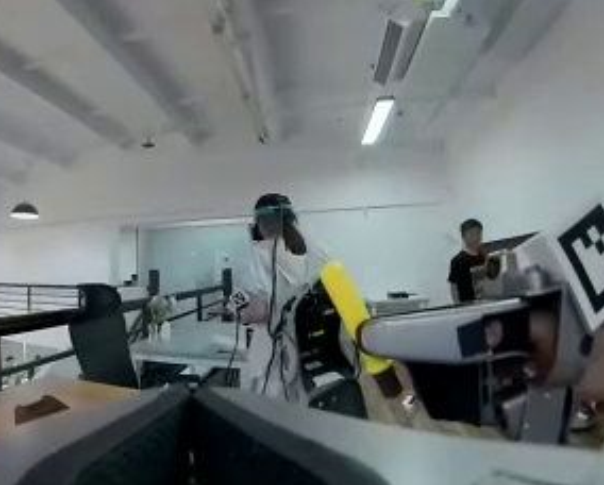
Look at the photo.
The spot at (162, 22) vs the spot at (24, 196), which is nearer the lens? The spot at (162, 22) is closer.
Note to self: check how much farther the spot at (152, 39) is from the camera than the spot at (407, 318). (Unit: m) Close to 2.58 meters.
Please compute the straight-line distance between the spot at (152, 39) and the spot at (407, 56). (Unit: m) roughly 2.52 meters
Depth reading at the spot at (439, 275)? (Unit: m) Close to 5.31 meters.
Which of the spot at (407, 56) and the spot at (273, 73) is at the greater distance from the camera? The farther one is the spot at (273, 73).
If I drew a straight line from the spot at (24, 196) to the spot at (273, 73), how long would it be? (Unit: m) 5.90 meters
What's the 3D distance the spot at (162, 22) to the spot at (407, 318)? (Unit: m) roughly 3.55 meters
